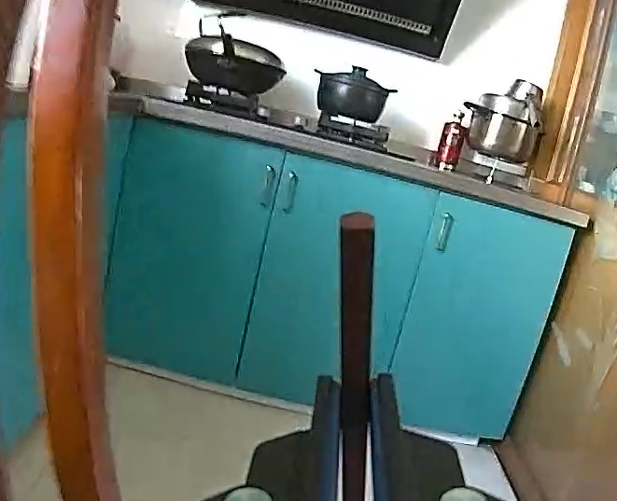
Query: How much farther from the camera is the point at (301, 37) than the point at (375, 158)? (Unit: m)
Result: Around 0.40 meters, I think.
Query: how much behind the point at (259, 252) is the point at (405, 56)
(Unit: m)
Result: The point at (405, 56) sits 0.35 meters further back.
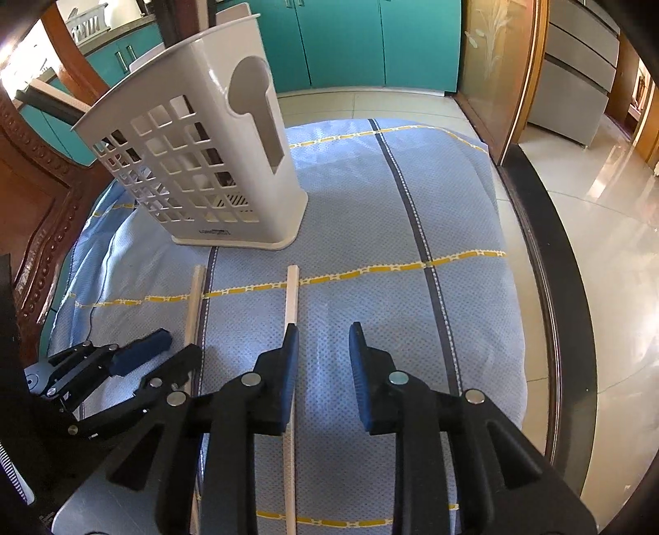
Query: How much farther from the camera is the point at (283, 262) than the point at (147, 107)? (Unit: m)
Result: Around 0.10 meters, I think.
Query: how much behind the point at (308, 240) is the point at (410, 73)
(Unit: m)
Result: The point at (410, 73) sits 0.85 meters further back.
